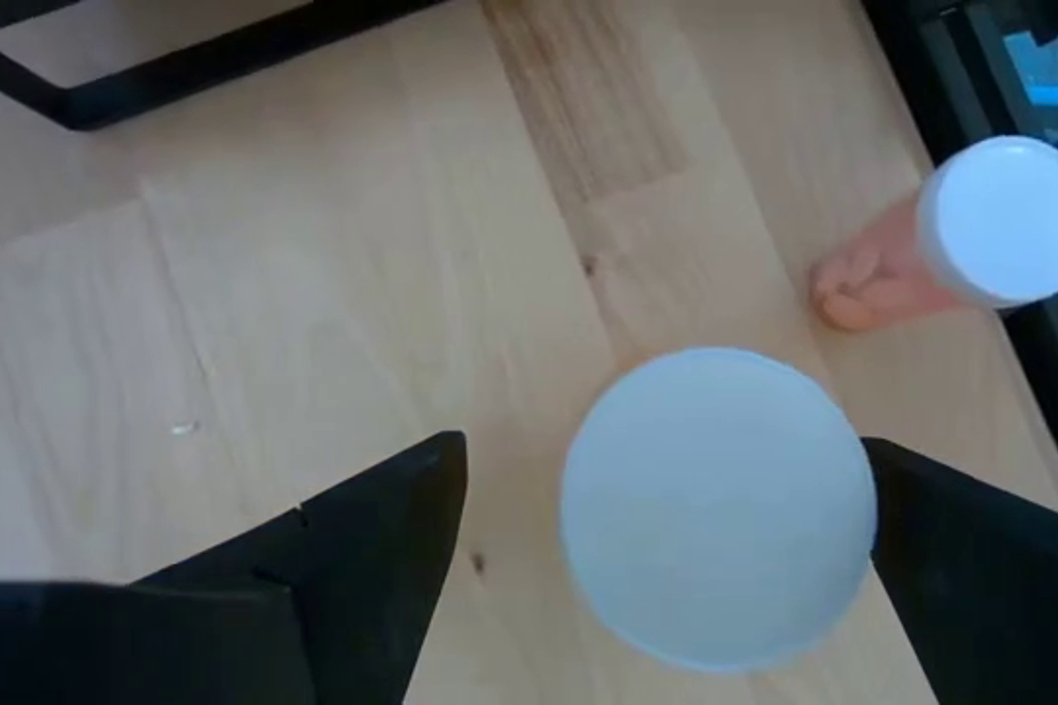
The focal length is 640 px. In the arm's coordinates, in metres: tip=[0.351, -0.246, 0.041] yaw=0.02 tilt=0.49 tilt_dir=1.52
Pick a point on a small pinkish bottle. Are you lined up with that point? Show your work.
Small pinkish bottle: pixel (988, 224)
Spot straight below the gripper: (661, 469)
Gap right in the picture ≈ 0.048 m
Gap up in the picture ≈ 0.037 m
Picture right, in the arm's axes = (cos(yaw), sin(yaw)) = (cos(0.02), sin(0.02)) = (1.000, 0.020)
Picture up, in the arm's axes = (-sin(yaw), cos(yaw)) = (-0.020, 1.000)
Move = gap right × picture right + gap up × picture up = 0.048 × (1.000, 0.020) + 0.037 × (-0.020, 1.000) = (0.047, 0.038) m
Goal = tip + move = (0.351, -0.246) + (0.047, 0.038) = (0.398, -0.208) m
Length of the move = √(0.047² + 0.038²) = 0.060 m
Lined up (within 0.02 m)? 0.060 ≥ 0.02, so no
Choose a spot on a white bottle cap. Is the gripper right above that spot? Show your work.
White bottle cap: pixel (716, 504)
Spot straight below the gripper: (661, 469)
Gap right in the picture ≈ 0.005 m
Gap up in the picture ≈ -0.004 m
Picture right, in the arm's axes = (cos(yaw), sin(yaw)) = (cos(0.02), sin(0.02)) = (1.000, 0.020)
Picture up, in the arm's axes = (-sin(yaw), cos(yaw)) = (-0.020, 1.000)
Move = gap right × picture right + gap up × picture up = 0.005 × (1.000, 0.020) + (-0.004) × (-0.020, 1.000) = (0.005, -0.004) m
Goal = tip + move = (0.351, -0.246) + (0.005, -0.004) = (0.356, -0.250) m
Length of the move = √(0.005² + (-0.004)²) = 0.006 m
Lined up (within 0.02 m)? 0.006 < 0.02, so yes
